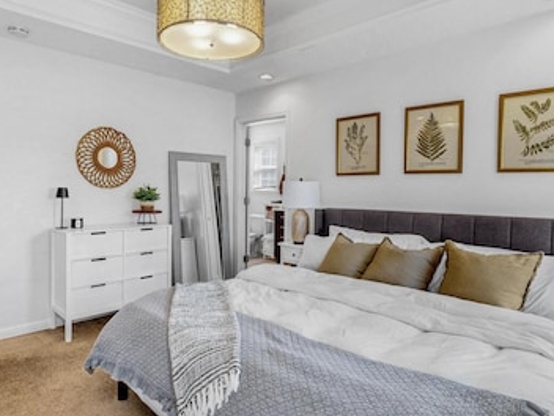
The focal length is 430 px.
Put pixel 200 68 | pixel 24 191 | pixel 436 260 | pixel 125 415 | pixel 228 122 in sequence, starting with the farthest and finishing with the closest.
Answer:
pixel 228 122 → pixel 200 68 → pixel 24 191 → pixel 436 260 → pixel 125 415

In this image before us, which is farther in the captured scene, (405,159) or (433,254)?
(405,159)

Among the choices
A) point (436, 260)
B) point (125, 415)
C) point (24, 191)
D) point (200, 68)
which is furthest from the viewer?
point (200, 68)

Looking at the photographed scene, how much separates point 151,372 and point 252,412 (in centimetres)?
65

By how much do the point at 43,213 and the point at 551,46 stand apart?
4.15 meters

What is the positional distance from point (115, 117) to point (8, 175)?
1.12m

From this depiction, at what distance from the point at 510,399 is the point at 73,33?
3577mm

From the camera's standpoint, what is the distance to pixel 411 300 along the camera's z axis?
2548 mm

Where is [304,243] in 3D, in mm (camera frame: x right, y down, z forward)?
(236, 306, 3872)

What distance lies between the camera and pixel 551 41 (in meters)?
2.95

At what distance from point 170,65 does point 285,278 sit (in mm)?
2428

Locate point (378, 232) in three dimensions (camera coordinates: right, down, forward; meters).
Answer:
(0.86, 0.20, 3.75)

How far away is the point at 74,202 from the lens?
3883 mm

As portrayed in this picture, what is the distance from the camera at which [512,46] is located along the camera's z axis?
312cm

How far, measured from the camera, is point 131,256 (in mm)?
3958

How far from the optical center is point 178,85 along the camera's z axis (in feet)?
15.2

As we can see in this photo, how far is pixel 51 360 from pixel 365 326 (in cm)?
235

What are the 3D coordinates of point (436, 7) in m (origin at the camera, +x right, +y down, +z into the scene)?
(1.07, -1.35, 2.86)

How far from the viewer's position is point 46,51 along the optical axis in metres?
3.59

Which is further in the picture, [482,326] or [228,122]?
[228,122]

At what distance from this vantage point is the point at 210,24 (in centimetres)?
203

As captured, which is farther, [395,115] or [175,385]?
[395,115]

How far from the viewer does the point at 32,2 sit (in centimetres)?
291
